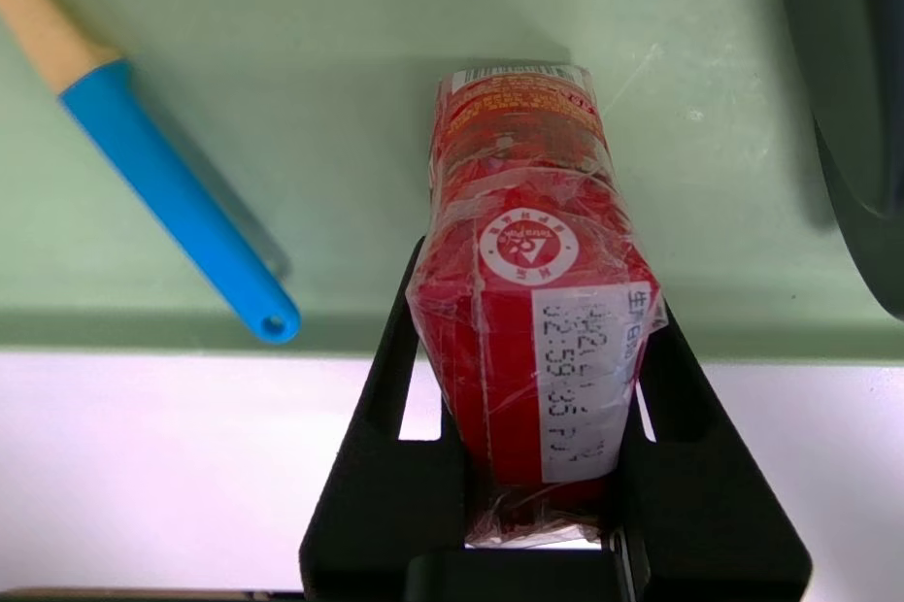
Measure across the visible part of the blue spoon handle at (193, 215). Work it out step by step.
Physical size ≈ 7.9 cm
Opposite edges: (88, 75), (286, 340)
Size in the image = √((286 - 88)² + (340 - 75)²) = 331 px
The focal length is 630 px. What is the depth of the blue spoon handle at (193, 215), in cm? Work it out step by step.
Distance = focal length · physical size / size in the image = 630 · 7.9 / 331 = 15.0 cm
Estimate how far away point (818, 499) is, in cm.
23.3
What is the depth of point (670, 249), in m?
0.18
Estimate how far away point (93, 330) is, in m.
0.19
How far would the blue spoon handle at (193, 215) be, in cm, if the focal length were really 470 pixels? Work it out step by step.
Distance = focal length · physical size / size in the image = 470 · 7.9 / 331 = 11.2 cm
